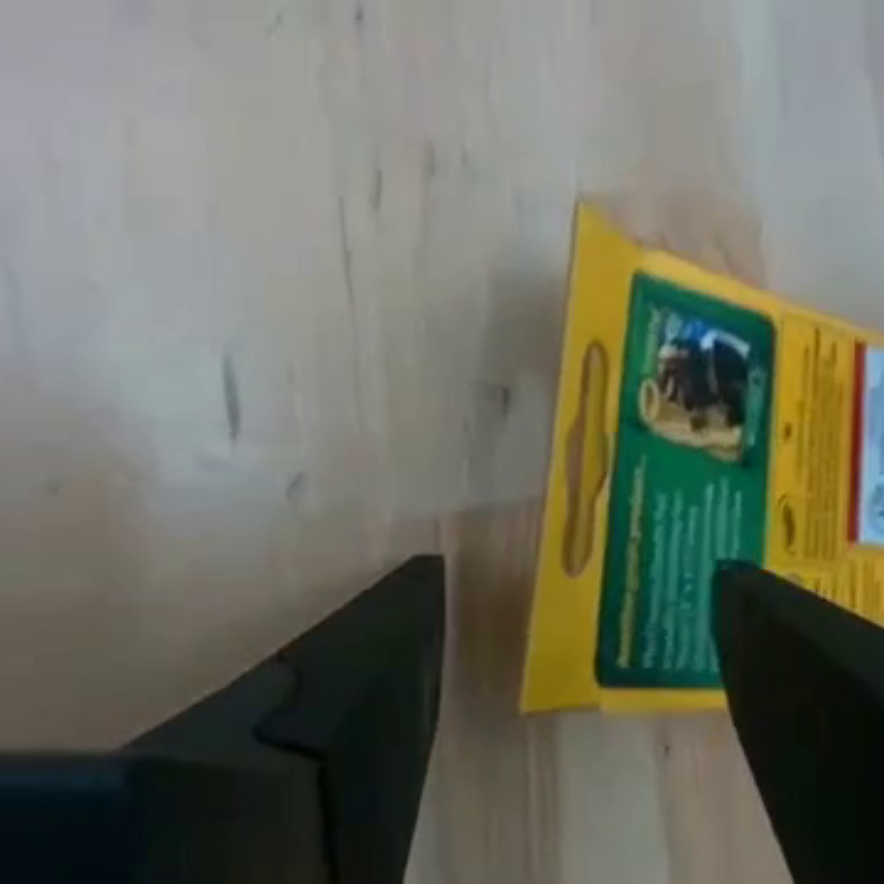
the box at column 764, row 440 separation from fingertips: 4.6 cm
